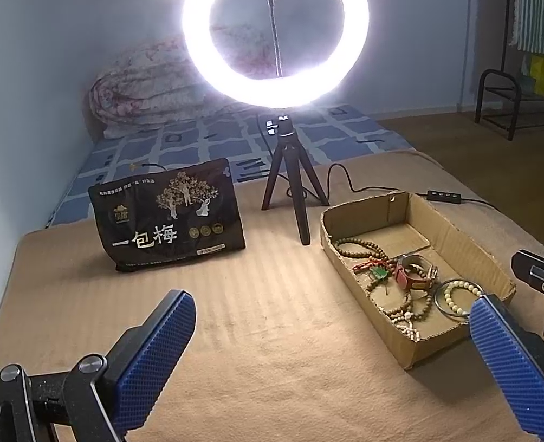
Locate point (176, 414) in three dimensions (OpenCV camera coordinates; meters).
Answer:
(-0.115, 0.215, 0.319)

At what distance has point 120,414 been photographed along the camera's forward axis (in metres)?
0.067

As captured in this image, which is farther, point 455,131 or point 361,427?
point 455,131

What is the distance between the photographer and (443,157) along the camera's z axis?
4.770ft

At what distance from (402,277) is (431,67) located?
191.8 cm

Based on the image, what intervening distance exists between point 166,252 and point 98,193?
14.6cm

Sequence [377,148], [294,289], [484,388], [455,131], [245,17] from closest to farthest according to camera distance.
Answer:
1. [484,388]
2. [294,289]
3. [377,148]
4. [245,17]
5. [455,131]

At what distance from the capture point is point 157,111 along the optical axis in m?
1.146

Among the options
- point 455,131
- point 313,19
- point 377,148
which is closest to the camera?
point 377,148

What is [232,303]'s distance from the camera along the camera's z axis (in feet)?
1.488

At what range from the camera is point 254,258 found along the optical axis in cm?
52.4

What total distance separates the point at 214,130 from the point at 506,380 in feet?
3.587

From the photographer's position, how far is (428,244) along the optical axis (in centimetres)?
48.5

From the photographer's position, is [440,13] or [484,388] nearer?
[484,388]

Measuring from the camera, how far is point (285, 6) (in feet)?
4.745

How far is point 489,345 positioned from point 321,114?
3.729ft

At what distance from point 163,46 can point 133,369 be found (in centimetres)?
123.3

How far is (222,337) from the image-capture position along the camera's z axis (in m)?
0.407

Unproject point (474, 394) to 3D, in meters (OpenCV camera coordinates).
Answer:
(0.212, 0.198, 0.281)

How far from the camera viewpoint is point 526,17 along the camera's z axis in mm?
1249

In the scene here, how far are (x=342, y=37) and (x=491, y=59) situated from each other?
217.7 centimetres

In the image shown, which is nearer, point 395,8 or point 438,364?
point 438,364

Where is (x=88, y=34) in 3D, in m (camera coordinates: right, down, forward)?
(-0.801, -0.734, 1.071)
